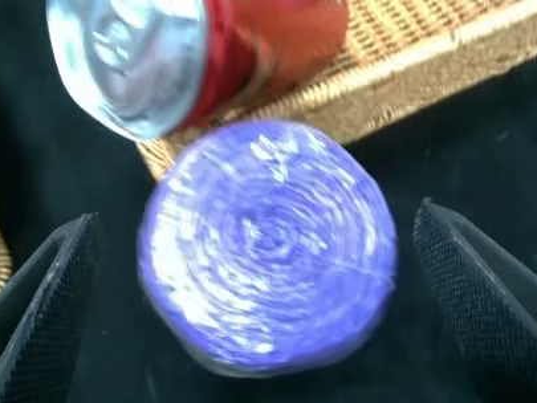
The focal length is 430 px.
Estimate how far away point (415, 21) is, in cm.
25.2
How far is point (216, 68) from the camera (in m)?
0.114
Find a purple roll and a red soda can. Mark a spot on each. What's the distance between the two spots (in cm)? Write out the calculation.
Purple roll: pixel (269, 237), depth ~ 10.2 cm
Red soda can: pixel (166, 60), depth ~ 11.2 cm
Offset across the image ~ 5.3 cm
Depth offset = 11.2 - 10.2 = 1.0 cm
Straight-line distance = sqrt(offset across the image**2 + depth offset**2) = sqrt(5.3**2 + 1.0**2) = 5.4 cm
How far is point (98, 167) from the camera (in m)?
0.226
